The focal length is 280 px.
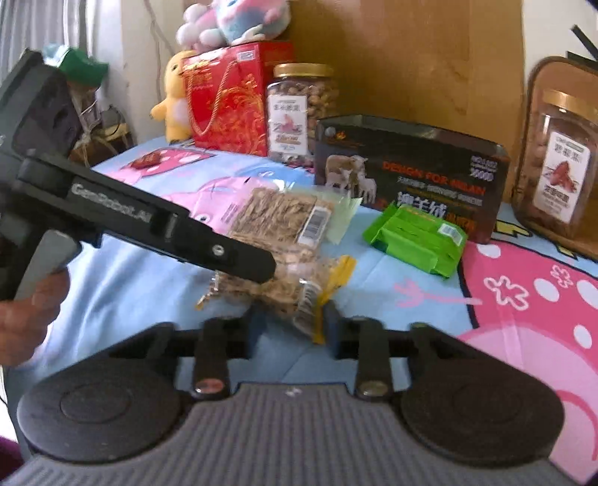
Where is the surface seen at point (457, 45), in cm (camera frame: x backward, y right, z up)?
(-27.2, 23.7, 28.1)

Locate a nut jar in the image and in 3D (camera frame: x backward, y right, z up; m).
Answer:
(301, 111), at (-0.347, 0.011, 0.174)

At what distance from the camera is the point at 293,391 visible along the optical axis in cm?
5.6

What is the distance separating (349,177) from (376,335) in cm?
21.3

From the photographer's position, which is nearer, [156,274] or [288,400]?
[288,400]

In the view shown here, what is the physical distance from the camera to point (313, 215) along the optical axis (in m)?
0.21

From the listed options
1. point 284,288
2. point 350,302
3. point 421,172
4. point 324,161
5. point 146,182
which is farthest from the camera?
point 146,182

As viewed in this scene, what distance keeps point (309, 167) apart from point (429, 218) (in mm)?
211

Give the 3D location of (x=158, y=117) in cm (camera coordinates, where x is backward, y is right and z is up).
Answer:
(-54.3, -30.7, 28.3)

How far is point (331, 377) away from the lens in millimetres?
128

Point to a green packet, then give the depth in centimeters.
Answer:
[417, 241], 19.2 centimeters

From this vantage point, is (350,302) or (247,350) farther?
(350,302)

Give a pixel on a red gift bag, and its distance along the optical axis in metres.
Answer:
(232,100), 0.411 metres

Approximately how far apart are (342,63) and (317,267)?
0.41 meters

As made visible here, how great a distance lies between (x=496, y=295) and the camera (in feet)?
0.52

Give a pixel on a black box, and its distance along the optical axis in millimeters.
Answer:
(411,175), 230 millimeters

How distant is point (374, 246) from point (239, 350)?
0.508 ft

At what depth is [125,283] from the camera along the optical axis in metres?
0.19

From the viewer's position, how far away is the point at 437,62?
0.31 m

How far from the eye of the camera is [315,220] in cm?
21.2

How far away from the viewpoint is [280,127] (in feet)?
1.23

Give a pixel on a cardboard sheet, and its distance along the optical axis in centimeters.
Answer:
(404, 56), 33.3 centimeters
